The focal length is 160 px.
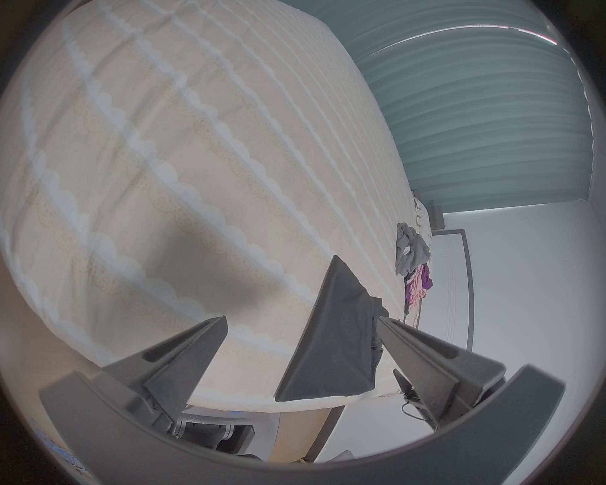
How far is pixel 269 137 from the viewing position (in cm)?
18.4

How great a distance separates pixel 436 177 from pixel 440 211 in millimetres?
413

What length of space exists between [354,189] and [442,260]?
144.8 centimetres

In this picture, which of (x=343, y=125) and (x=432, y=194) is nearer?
(x=343, y=125)

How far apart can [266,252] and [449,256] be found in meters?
1.69

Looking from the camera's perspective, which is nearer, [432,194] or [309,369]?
[309,369]

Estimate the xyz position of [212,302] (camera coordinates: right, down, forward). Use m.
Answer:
(-0.080, 0.053, 0.130)

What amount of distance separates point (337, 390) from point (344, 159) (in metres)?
0.47

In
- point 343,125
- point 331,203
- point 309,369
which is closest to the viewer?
point 309,369

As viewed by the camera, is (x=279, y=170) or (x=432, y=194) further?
(x=432, y=194)

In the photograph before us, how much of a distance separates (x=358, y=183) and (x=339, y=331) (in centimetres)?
31.4

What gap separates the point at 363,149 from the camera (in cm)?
42.8

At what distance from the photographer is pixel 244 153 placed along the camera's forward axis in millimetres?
160

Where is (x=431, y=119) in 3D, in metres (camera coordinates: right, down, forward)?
(1.051, -0.999, 0.901)

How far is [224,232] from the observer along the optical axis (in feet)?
0.47

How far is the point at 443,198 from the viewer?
1.39m

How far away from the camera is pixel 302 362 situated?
18.8cm

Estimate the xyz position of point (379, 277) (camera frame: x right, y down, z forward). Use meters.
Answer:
(0.216, 0.097, 0.427)

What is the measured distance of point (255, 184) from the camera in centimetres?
17.0

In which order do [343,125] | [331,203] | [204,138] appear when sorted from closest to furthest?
[204,138] < [331,203] < [343,125]

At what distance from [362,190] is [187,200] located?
0.36m

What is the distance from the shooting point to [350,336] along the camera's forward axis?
0.27 metres

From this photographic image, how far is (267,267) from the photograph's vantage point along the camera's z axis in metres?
0.17
